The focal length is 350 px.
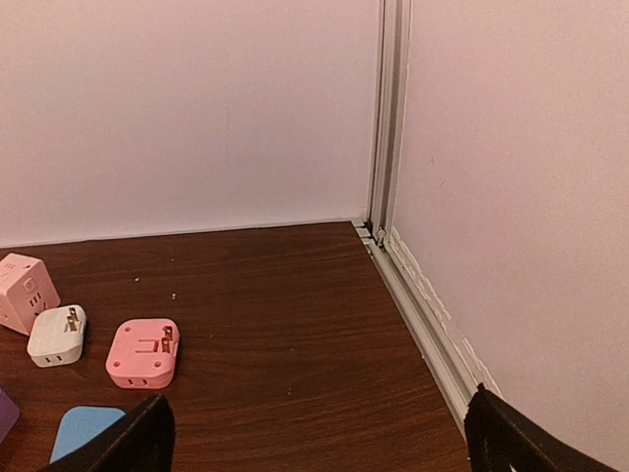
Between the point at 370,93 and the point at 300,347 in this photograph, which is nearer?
the point at 300,347

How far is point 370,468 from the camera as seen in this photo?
0.611 feet

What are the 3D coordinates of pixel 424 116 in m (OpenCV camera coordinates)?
(0.123, -0.134, 0.362)

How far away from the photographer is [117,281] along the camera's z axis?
0.35 meters

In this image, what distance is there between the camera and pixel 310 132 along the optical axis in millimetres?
433

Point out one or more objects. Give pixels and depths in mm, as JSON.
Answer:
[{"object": "white adapter", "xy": [56, 336], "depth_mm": 247}, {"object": "pink cube", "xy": [20, 291], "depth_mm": 245}, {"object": "pink adapter", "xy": [143, 353], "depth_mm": 245}]

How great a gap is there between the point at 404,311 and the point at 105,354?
29.0 centimetres

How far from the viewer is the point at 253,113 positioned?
0.41 meters

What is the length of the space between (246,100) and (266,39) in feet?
0.26

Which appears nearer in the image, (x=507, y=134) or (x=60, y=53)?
(x=507, y=134)

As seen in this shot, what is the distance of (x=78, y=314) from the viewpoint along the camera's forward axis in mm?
274

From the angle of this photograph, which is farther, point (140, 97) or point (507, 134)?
point (140, 97)

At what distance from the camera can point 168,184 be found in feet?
1.42

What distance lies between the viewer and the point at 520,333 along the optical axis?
22.7 cm

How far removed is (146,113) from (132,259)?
0.18 meters

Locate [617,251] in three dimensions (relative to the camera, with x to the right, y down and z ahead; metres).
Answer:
(0.165, 0.009, 0.140)

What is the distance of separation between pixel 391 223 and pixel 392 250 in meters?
0.04

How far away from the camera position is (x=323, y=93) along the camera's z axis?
410 mm
